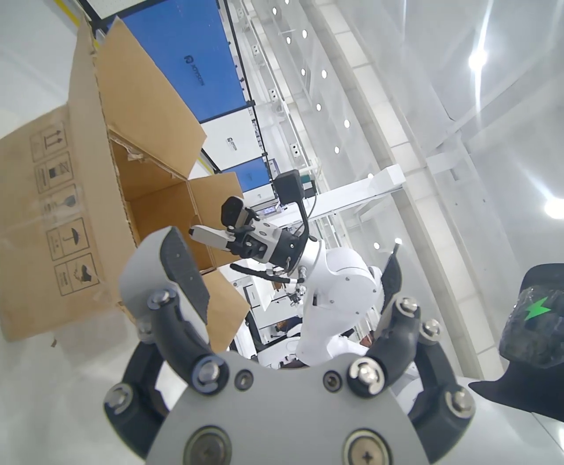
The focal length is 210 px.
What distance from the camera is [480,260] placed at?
4.194m

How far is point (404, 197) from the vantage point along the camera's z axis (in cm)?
507.7

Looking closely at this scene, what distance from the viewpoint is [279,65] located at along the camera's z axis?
6750 millimetres

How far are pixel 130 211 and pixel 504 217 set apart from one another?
518.9 cm

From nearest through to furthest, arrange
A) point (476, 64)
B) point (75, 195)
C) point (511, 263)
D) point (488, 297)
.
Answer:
point (75, 195)
point (476, 64)
point (511, 263)
point (488, 297)

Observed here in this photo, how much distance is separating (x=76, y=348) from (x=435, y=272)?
5965 mm

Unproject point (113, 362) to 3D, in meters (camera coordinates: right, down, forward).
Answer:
(-0.297, 0.221, 0.338)

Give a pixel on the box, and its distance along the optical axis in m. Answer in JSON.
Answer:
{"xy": [88, 175], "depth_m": 0.207}

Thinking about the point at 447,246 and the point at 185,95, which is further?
the point at 447,246

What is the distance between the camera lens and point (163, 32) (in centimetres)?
177.5

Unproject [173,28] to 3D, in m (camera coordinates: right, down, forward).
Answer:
(-1.043, -1.852, 1.768)

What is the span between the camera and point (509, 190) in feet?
10.756

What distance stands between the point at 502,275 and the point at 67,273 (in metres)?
5.774

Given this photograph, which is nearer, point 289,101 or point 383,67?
point 383,67

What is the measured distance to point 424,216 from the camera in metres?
4.512

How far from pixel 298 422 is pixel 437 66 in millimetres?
5380

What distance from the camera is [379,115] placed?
4670 mm

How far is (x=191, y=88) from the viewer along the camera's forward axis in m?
2.371
